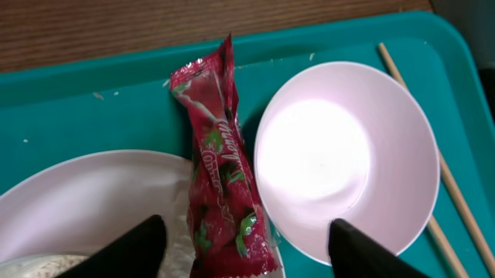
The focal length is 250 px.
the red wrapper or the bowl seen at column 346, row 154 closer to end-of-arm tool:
the red wrapper
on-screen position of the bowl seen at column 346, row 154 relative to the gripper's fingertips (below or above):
above
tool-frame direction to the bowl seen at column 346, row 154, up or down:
down
